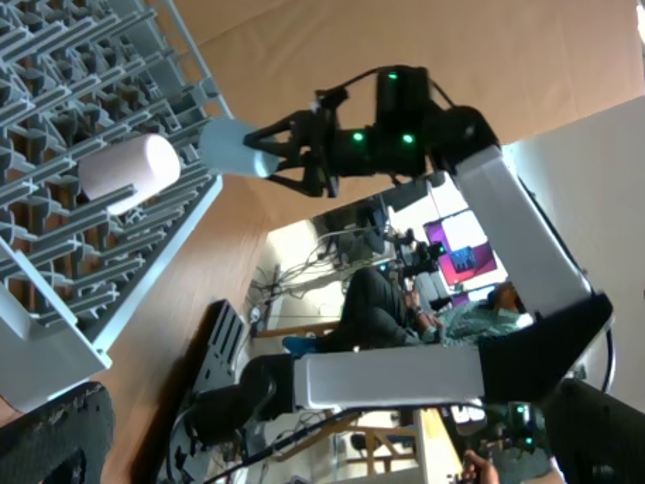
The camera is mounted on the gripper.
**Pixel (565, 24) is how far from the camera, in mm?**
I'd say 781 mm.

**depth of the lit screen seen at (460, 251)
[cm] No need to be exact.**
It's roughly 310 cm from the lens.

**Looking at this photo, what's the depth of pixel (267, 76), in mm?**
Looks like 874 mm.

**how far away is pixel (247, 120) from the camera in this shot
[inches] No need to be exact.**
Approximately 36 in.

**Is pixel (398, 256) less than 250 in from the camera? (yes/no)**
Yes

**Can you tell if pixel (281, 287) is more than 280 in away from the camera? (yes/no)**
No

